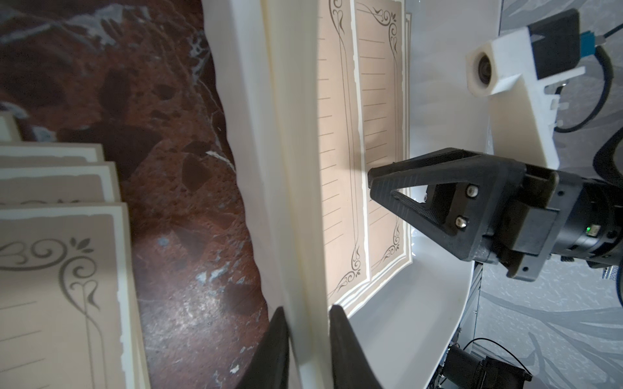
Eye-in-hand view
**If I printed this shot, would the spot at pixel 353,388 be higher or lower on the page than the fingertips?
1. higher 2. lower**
2

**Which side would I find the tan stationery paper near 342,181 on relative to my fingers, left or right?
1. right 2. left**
1

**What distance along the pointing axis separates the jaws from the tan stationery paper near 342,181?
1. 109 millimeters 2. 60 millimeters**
1

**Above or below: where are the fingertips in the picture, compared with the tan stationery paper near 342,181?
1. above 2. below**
2

